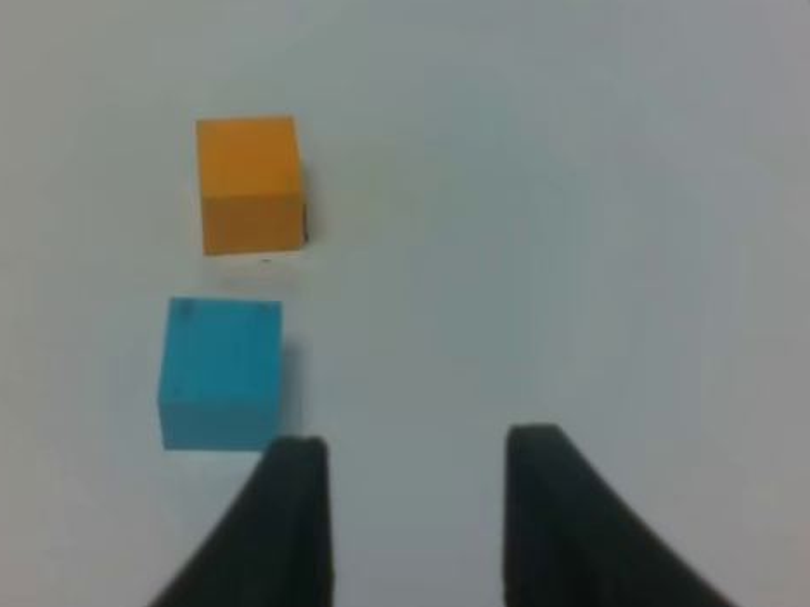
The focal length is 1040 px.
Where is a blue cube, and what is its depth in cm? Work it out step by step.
Location: (224, 370)
Edge pixels: (218, 451), (222, 299)
Size in the image = √((222 - 218)² + (451 - 299)²) = 152 px
Real size ≈ 5.4 cm
Distance from the camera = focal length · real size / size in the image = 1040 · 5.4 / 152 = 36.9 cm
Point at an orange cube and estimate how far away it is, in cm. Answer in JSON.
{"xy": [248, 184], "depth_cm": 40.4}
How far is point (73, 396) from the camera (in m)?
0.39
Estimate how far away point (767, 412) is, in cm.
40.1
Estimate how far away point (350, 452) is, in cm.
37.9
